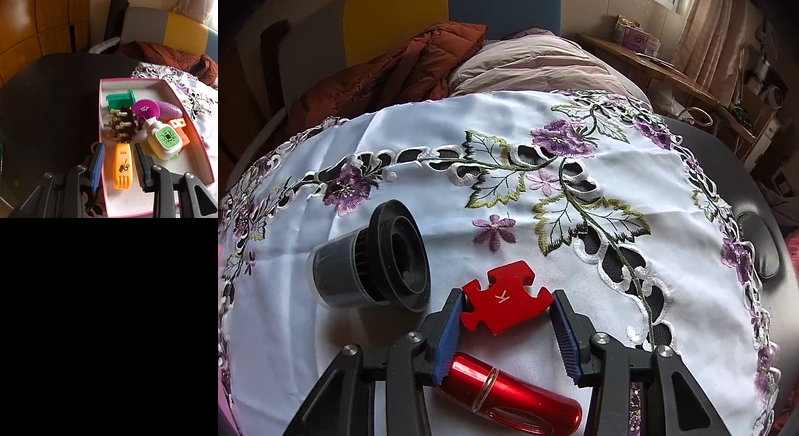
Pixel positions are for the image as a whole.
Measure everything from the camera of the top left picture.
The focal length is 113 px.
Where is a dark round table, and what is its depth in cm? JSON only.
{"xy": [48, 98], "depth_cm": 27.8}
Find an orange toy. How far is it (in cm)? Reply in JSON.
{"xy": [122, 168], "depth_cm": 14.2}
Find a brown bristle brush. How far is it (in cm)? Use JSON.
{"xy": [126, 124], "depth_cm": 16.7}
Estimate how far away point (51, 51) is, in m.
0.723
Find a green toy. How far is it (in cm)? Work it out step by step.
Location: (120, 99)
Opposite edges: (107, 103), (134, 96)
Size in the image = √((134 - 107)² + (103 - 96)²) = 28 px
Actual size ≈ 5.7 cm
Distance = focal length × actual size / size in the image = 113 × 5.7 / 28 = 23.0 cm
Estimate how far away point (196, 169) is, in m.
0.164
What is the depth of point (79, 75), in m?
0.354
